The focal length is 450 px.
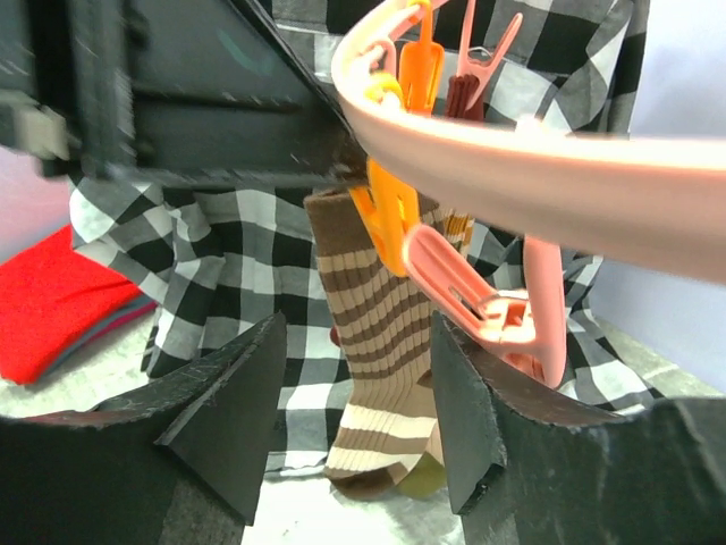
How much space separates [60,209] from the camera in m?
0.649

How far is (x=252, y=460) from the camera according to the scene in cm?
11.0

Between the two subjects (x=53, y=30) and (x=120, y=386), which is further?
(x=120, y=386)

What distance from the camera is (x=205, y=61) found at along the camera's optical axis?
0.393 feet

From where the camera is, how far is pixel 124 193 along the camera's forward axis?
14.14 inches

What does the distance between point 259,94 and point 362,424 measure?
10.84 inches

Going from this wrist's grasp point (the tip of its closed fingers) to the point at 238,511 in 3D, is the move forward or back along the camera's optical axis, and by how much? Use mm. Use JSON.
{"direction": "back", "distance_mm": 51}

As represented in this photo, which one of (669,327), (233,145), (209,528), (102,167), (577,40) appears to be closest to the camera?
(209,528)

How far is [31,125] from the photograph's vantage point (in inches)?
3.60

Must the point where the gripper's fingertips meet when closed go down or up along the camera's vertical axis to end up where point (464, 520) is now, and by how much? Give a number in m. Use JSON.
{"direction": "down", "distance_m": 0.034}

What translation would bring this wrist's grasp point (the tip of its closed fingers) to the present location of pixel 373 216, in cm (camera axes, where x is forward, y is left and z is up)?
(0.6, -0.6, 3.7)

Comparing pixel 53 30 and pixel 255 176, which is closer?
pixel 53 30

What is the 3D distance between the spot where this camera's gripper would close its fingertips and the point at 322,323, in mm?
367

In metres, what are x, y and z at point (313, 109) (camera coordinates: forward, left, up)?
(0.136, 0.018, 0.049)

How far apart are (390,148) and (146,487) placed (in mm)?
75

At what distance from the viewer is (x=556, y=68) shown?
0.335 metres

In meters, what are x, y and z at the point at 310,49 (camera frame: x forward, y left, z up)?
(0.328, 0.045, 0.163)

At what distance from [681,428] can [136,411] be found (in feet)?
0.235

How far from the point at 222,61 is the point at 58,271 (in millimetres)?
577

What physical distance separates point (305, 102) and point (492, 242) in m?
0.348

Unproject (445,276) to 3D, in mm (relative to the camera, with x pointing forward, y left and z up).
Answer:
(143, -24, -2)

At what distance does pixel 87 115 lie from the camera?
0.329 feet

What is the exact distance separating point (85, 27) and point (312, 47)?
25.7 centimetres

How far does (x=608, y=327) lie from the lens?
0.501 meters

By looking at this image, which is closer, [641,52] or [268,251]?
[641,52]

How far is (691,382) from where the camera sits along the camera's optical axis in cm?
44.3

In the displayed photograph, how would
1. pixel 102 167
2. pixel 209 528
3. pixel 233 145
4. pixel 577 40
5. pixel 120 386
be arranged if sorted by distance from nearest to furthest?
1. pixel 209 528
2. pixel 102 167
3. pixel 233 145
4. pixel 577 40
5. pixel 120 386
